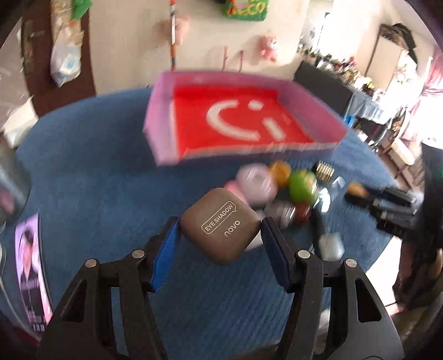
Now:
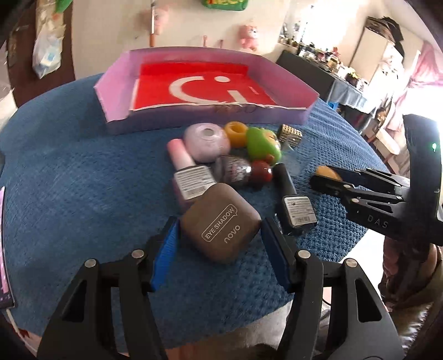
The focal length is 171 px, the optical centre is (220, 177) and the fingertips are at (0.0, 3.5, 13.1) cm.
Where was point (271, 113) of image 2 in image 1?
[307, 153]
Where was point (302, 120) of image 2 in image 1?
[332, 153]
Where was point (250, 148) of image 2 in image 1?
[293, 192]
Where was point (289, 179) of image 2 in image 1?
[323, 220]
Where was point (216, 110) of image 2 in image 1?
[262, 154]
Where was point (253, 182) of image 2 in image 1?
[295, 224]
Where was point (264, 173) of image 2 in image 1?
[304, 215]
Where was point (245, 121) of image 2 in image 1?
[284, 158]
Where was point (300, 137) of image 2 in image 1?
[332, 175]
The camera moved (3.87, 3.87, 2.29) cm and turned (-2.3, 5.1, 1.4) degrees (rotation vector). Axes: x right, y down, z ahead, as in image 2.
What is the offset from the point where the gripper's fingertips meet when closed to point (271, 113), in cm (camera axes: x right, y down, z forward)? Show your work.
Same point in image 1: (307, 153)
Lens distortion: too large to triangulate
Depth by eye ≈ 22.3 cm
Right of the camera ≈ 7.2 cm
Down from the camera ≈ -9.0 cm
From the fingertips = (right, down, depth) − fingertips = (7.2, -9.0, 22.3) − (0.0, 3.5, 13.1) = (7.2, -12.5, 9.2) cm
If I closed now, would that point be between the fingertips? no
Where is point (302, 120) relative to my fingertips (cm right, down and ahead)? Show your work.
Same point in image 1: (332, 153)
Lens distortion: too large to triangulate
Depth by eye ≈ 26.1 cm
Right of the camera ≈ 14.4 cm
Down from the camera ≈ -9.8 cm
From the fingertips = (right, down, depth) − fingertips = (14.4, -9.8, 26.1) − (0.0, 3.5, 13.1) = (14.4, -13.3, 13.0) cm
If I closed now, would that point be between the fingertips? no
